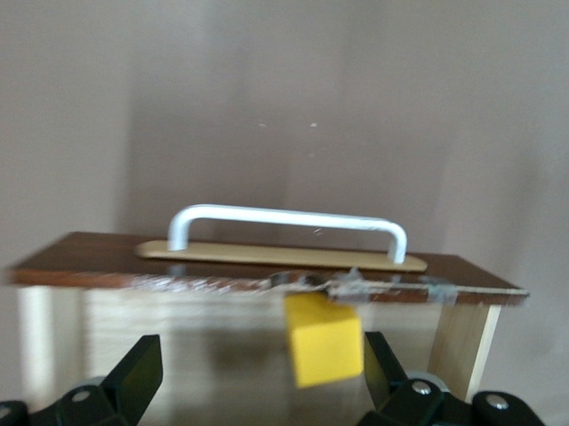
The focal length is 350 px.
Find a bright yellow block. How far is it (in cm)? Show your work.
Location: (324, 328)
Endpoints: (320, 293), (330, 381)
Apparent span = √((330 − 320)² + (381 − 293)²) = 89 px
Real span ≈ 5.2 cm
Depth = focal length × real span ÷ apparent span = 350 × 5.2 ÷ 89 = 20.4 cm
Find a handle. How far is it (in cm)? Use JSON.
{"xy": [180, 224], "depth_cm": 22.0}
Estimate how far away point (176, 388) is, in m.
0.283
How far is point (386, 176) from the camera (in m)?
0.394
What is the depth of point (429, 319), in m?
0.307
